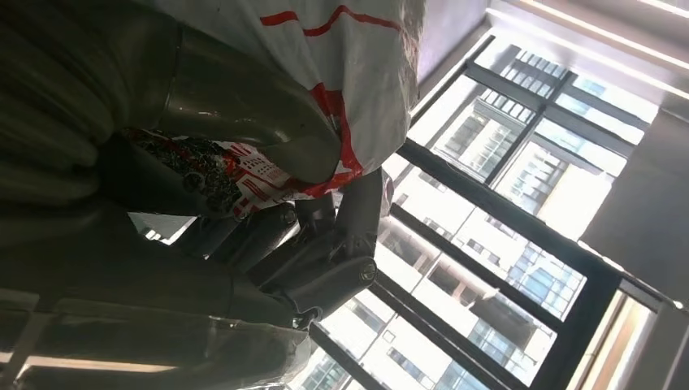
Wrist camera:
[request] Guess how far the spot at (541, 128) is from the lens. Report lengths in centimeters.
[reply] approx. 248.9 centimeters
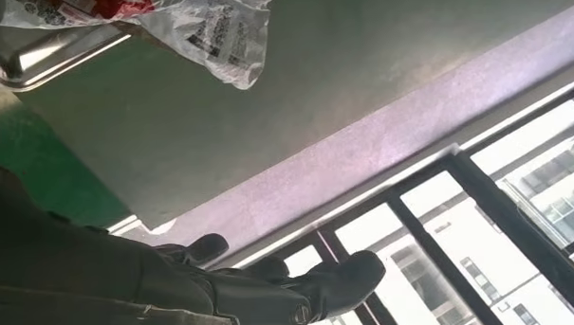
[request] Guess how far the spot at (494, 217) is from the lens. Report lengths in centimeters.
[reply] approx. 265.7 centimeters
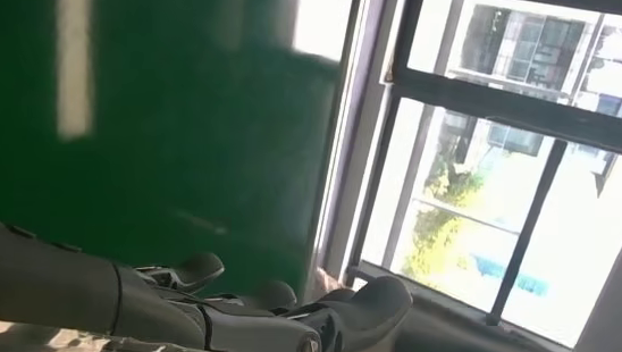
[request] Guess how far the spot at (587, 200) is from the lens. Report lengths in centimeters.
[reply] approx. 256.7 centimeters
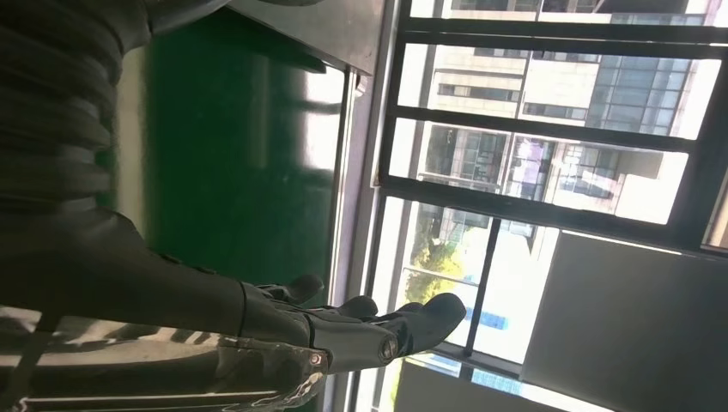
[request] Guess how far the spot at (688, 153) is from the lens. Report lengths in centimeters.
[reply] approx. 219.2 centimeters
